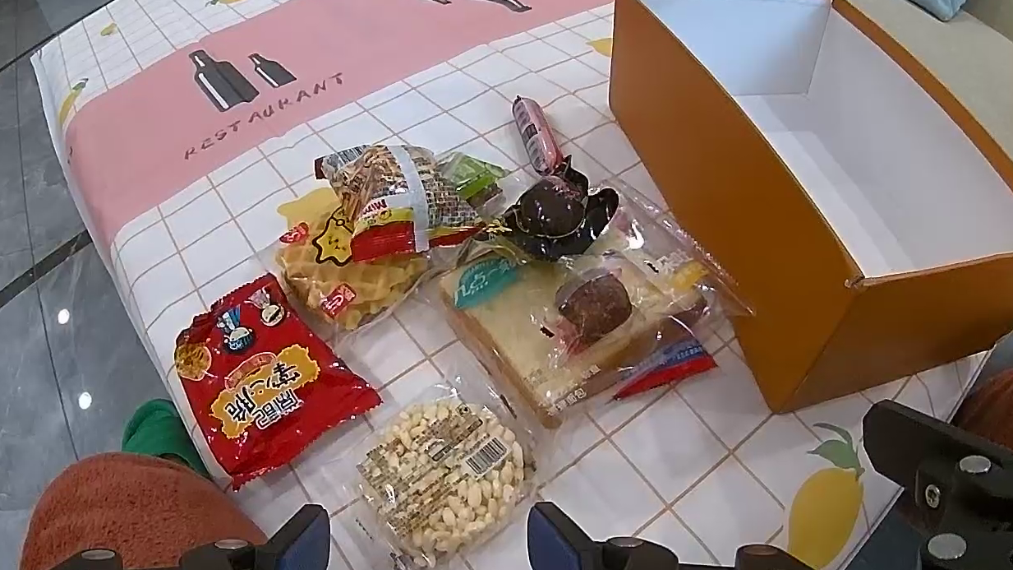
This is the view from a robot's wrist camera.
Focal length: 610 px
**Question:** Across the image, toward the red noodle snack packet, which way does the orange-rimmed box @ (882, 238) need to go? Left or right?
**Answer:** Left.

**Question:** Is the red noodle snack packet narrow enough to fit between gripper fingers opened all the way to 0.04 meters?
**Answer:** No.

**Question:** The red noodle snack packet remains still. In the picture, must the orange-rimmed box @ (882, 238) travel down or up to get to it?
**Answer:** Down.

